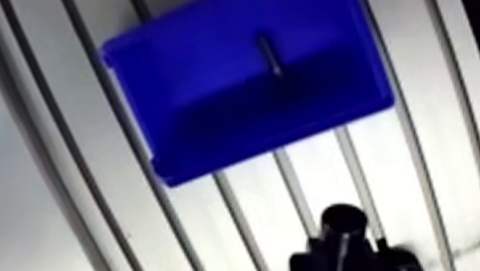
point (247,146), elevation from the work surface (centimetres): 6.6
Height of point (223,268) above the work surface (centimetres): 0.0
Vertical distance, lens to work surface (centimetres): 37.2
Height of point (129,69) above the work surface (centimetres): 2.5
